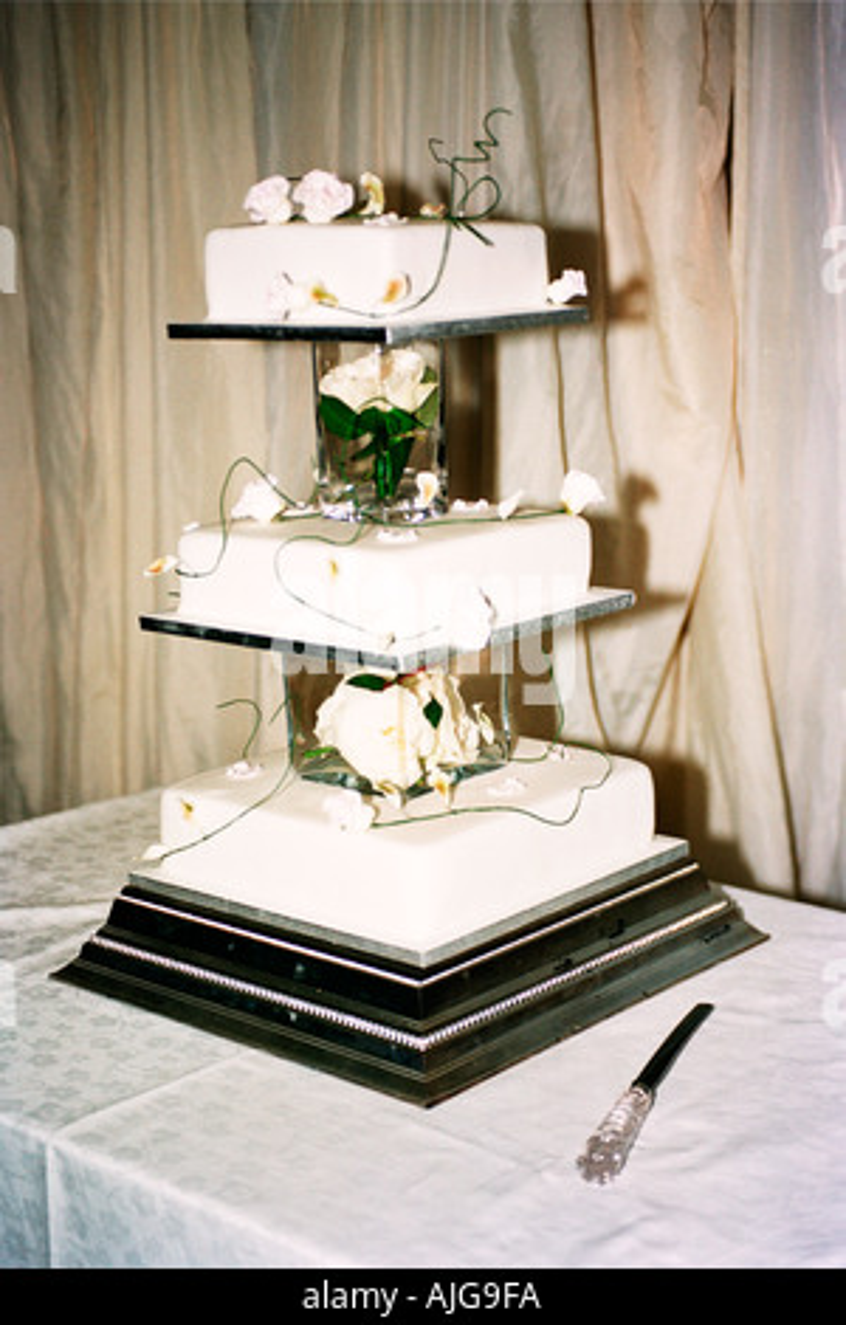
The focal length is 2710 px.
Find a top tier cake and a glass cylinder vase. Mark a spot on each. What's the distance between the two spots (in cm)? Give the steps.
Top tier cake: pixel (373, 272), depth ≈ 217.8 cm
Glass cylinder vase: pixel (379, 429), depth ≈ 225.2 cm
Offset in the image plane ≈ 12.0 cm
Depth offset = 225.2 − 217.8 = 7.4 cm
Distance = √(offset in the image plane² + depth offset²) = √(12.0² + 7.4²) = 14.1 cm
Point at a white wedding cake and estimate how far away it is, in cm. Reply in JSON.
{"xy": [396, 697], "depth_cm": 225.5}
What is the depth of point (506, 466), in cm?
290.2
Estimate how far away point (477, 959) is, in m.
2.157
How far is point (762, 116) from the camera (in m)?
2.636
